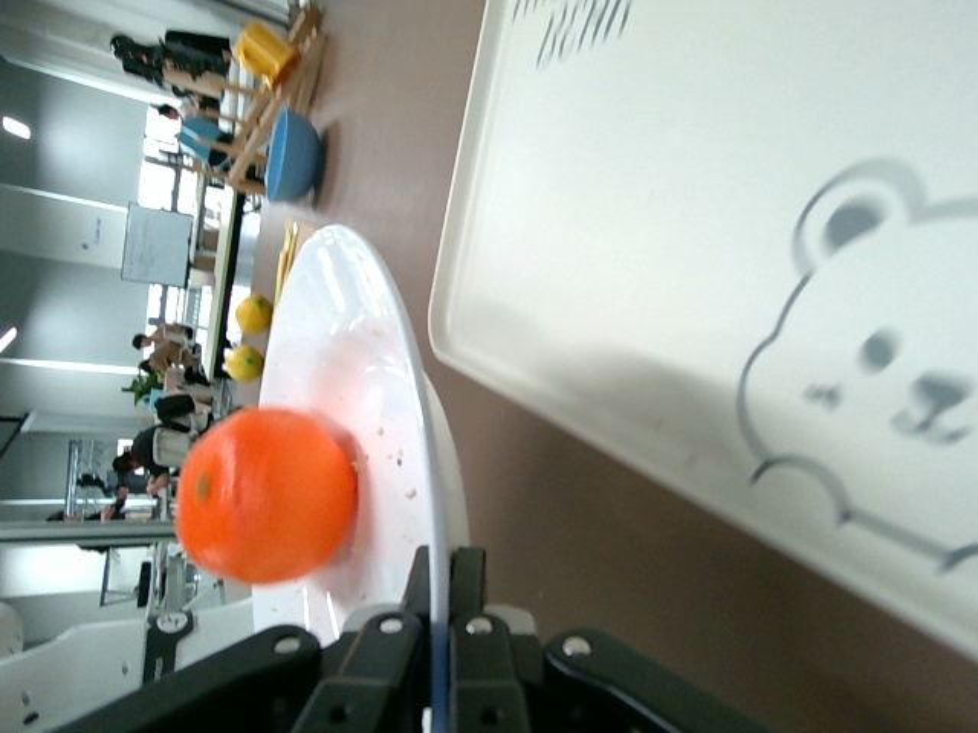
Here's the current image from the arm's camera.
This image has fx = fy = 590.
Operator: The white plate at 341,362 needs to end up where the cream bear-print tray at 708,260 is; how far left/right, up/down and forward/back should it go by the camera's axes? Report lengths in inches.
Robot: Right by 5.5 inches, up by 1.4 inches, back by 1.3 inches.
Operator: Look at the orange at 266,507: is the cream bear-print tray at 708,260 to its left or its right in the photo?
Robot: Right.
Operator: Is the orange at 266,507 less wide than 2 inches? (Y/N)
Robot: N.
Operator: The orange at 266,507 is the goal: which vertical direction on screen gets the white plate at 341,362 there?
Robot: Down.
